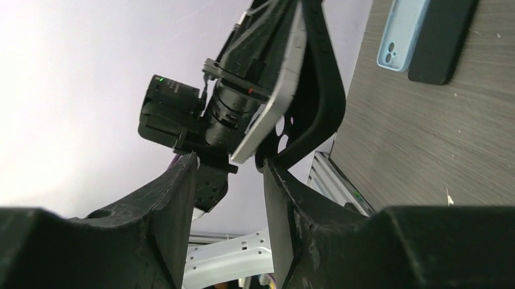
Operator: What left-right shift would put the TCP in line with the phone at (x=451, y=10)? Measure in inches. Spell it out.
Robot: right: eleven inches
Operator: If the hand keeps moving straight where it points, how far until the fingertips are level with the phone at (x=451, y=10)? Measure in inches. Spell it out.
Robot: ten inches
